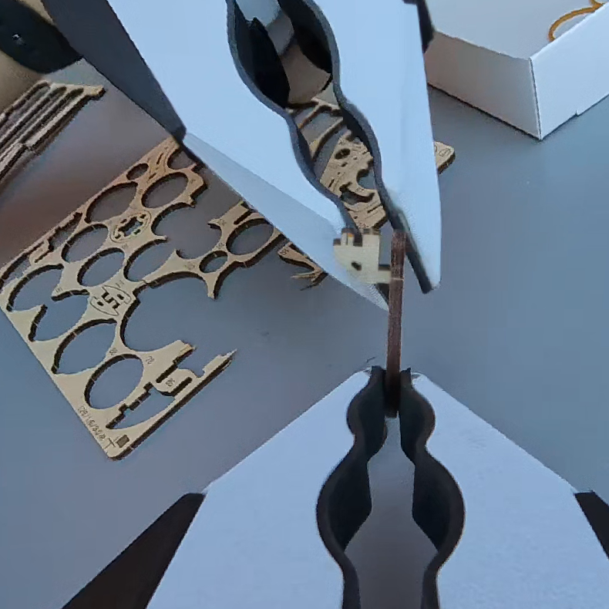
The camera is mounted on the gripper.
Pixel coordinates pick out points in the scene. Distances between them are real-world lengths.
Between the spot at pixel [206, 585] and the spot at pixel [388, 102], the distance is twelve centimetres.
The spot at pixel [29, 217] has a depth from the camera of thirty-eight centimetres.
Subtracting the depth of the spot at pixel [388, 102] from that of the spot at pixel [341, 162] gives fourteen centimetres.
Looking at the spot at pixel [48, 230] and the spot at pixel [206, 585], what sits nearer the lens is the spot at pixel [206, 585].
